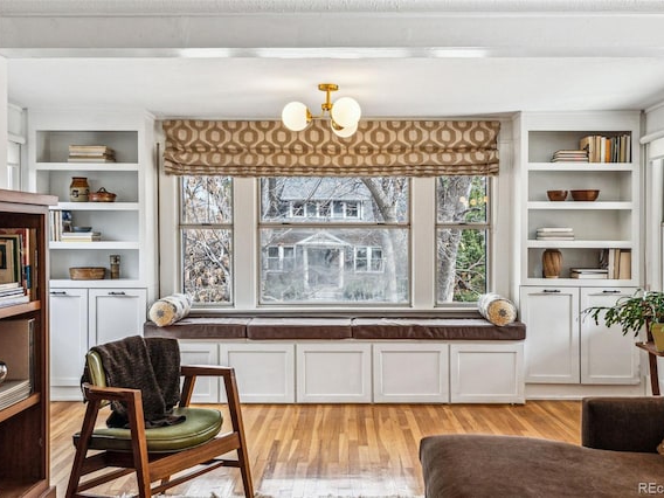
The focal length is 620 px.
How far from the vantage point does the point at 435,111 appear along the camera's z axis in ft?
17.2

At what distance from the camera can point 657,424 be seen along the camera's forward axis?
2.51 meters

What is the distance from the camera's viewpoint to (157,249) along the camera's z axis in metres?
5.49

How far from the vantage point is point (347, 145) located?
546 centimetres

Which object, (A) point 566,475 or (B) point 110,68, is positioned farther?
(B) point 110,68

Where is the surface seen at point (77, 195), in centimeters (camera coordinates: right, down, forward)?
(-214, -45, 530)

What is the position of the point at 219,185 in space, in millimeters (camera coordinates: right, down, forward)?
(-1016, -574, 5643)

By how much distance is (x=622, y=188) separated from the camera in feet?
17.7

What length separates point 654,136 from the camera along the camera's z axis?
4831 mm

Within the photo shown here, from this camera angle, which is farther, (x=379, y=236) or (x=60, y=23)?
(x=379, y=236)

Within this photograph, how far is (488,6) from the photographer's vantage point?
8.66 ft

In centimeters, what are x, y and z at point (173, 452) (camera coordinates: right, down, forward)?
(-71, 91, 279)

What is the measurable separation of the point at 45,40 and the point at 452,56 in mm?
1784

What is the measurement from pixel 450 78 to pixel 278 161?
1857mm

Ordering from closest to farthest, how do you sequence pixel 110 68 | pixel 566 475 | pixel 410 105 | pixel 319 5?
pixel 566 475 < pixel 319 5 < pixel 110 68 < pixel 410 105

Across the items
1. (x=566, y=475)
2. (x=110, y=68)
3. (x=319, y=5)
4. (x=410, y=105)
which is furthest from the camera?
(x=410, y=105)

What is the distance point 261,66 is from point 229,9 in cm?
116

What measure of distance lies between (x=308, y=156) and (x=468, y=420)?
2560mm

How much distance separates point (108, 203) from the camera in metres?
5.24

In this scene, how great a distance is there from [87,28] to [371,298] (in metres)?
3.56

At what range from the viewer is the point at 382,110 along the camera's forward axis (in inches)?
205

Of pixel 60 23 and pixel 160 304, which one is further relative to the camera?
pixel 160 304

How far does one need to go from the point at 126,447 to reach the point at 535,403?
11.5ft
